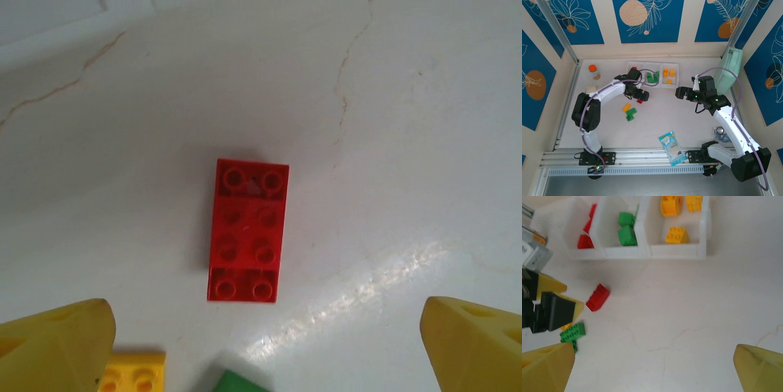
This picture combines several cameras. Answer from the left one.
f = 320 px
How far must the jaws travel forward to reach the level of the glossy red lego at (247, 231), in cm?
5.1
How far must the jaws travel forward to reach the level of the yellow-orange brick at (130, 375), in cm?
2.9
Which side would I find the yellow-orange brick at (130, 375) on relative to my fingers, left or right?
left
